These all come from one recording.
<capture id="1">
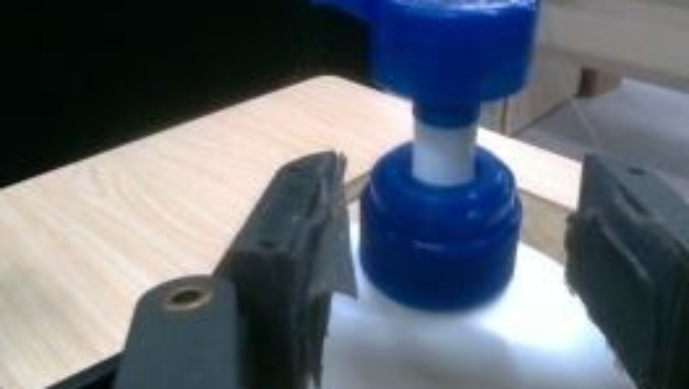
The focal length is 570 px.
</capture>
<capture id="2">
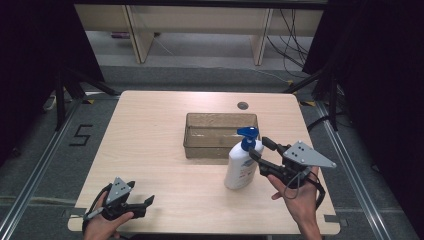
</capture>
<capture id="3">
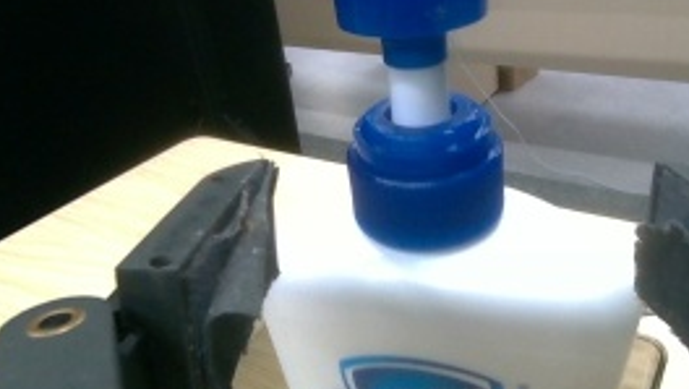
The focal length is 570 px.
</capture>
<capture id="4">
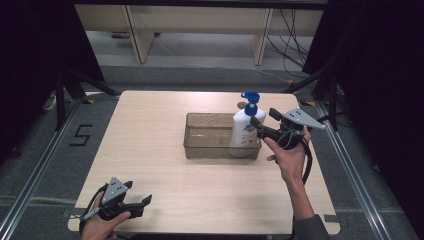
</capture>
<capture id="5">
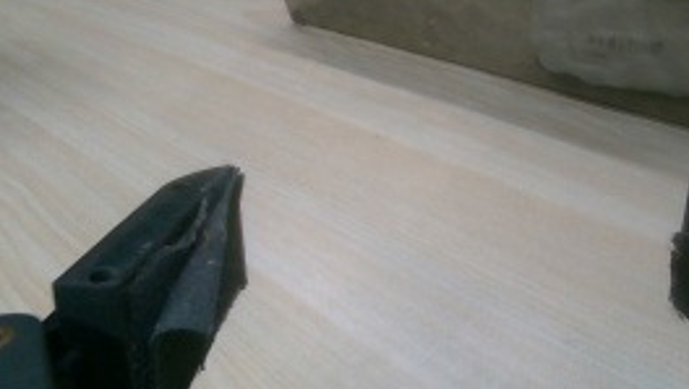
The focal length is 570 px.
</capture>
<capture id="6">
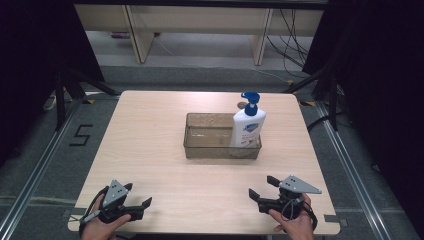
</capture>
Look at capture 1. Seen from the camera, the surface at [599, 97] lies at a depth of 2.21 m.
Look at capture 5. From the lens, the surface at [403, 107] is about 0.26 m away.
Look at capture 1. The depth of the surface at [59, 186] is 0.56 m.
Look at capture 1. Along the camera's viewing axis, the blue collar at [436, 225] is 0.11 m out.
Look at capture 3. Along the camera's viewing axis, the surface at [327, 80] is 2.65 m out.
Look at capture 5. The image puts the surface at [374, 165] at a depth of 0.24 m.
